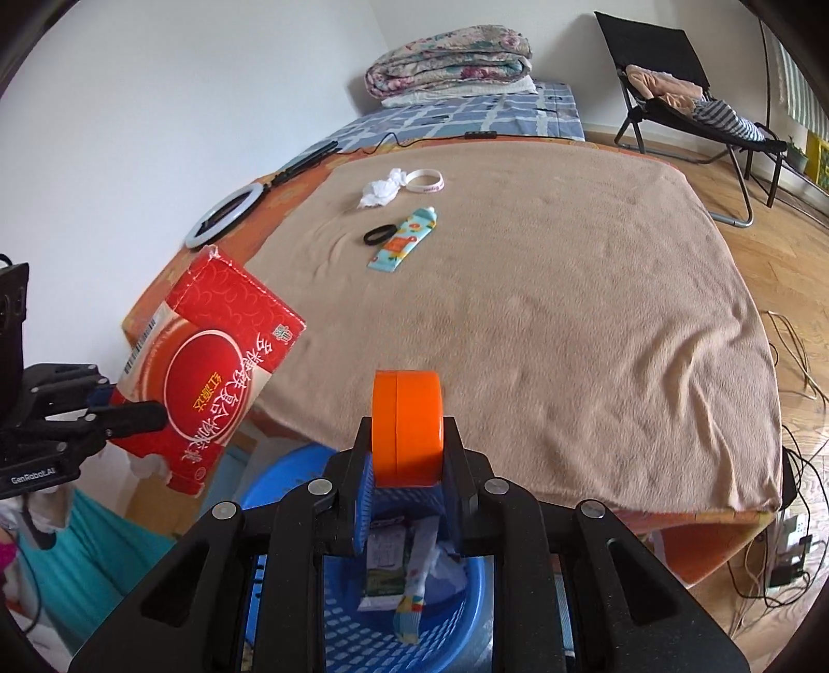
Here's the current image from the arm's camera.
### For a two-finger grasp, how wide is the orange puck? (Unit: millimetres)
23

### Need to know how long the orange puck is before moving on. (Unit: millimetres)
41

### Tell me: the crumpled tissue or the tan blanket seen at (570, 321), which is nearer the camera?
tan blanket

